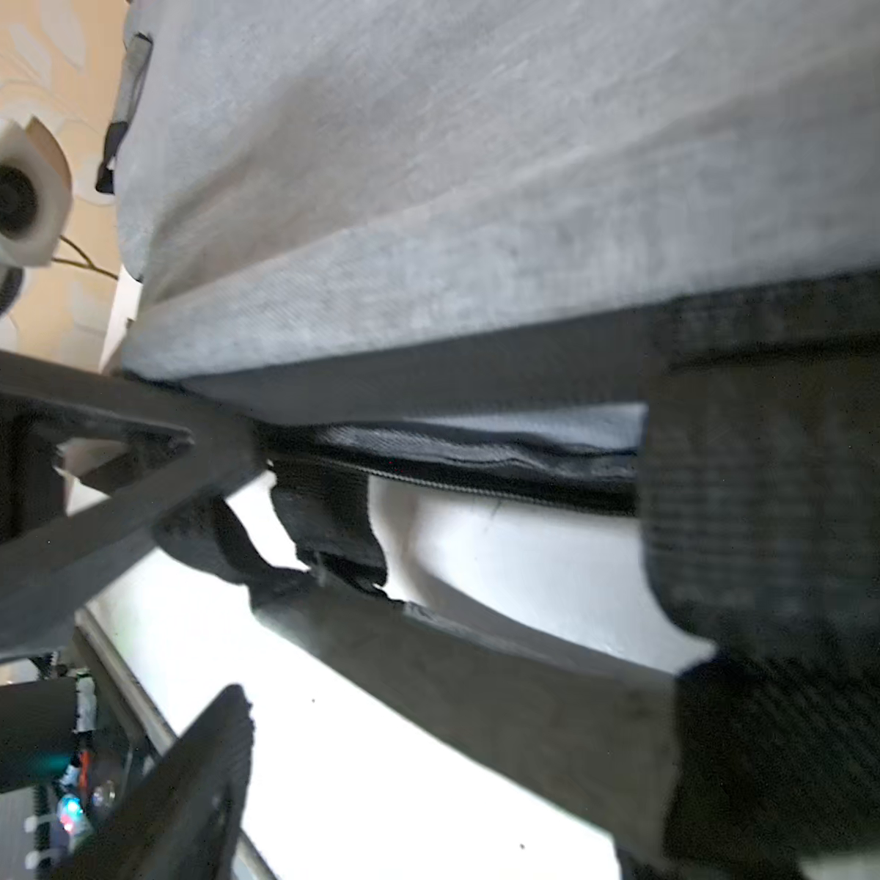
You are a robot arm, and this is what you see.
Q: Determine the displacement, expressed in the gripper frame, that brings the fingertips to the grey cloth at (x=718, y=185).
A. 32 mm right; 87 mm down; 6 mm back
B. 32 mm left; 87 mm down; 6 mm back
C. 32 mm left; 87 mm up; 6 mm back
D. 32 mm right; 87 mm up; 6 mm back
A: D
